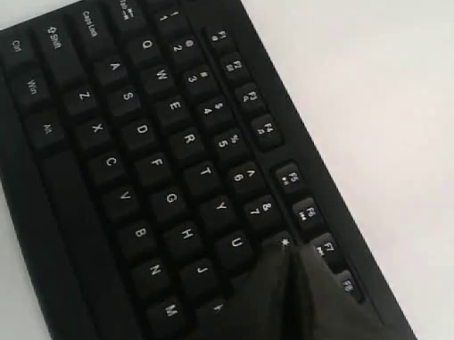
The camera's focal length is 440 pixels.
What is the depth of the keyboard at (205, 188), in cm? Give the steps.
Real size ≈ 14.3 cm
Opposite edges: (24, 255), (315, 148)
Size in the image = sqrt((315 - 24)^2 + (255 - 148)^2) = 310 px
Distance = focal length * real size / size in the image = 440 * 14.3 / 310 = 20.3 cm
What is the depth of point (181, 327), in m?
0.189
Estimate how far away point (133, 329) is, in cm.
18.8
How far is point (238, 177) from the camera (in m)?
0.207
